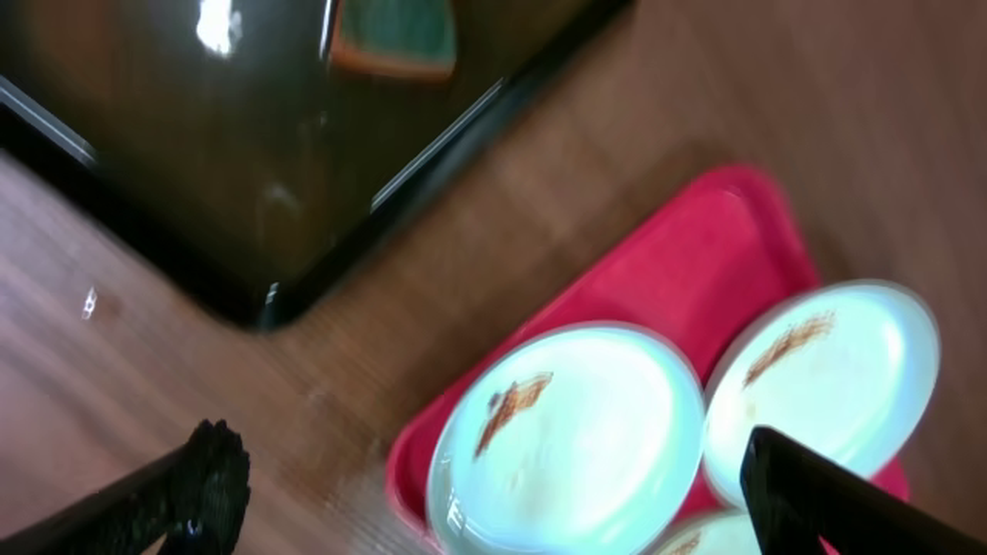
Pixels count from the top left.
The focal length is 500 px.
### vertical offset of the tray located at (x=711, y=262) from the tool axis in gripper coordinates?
It's 2.3 in down.

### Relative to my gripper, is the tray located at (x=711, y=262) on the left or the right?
My answer: right.

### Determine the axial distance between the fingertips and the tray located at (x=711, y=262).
I'd say 8.7 in.

